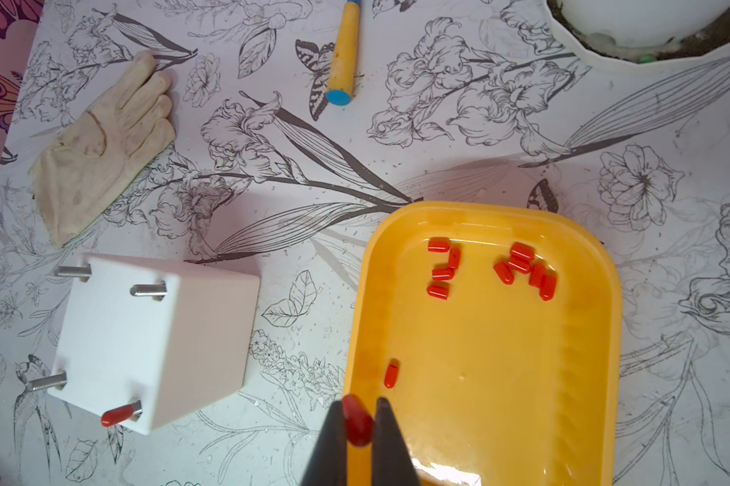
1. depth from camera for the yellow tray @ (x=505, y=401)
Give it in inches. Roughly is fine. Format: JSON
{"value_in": 10}
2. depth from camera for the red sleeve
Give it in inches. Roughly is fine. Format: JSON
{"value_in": 4}
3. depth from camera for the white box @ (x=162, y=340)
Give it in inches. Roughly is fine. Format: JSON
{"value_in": 9}
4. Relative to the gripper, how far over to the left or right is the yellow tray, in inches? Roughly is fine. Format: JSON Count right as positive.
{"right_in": 5}
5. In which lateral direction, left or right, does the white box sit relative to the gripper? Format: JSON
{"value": "left"}
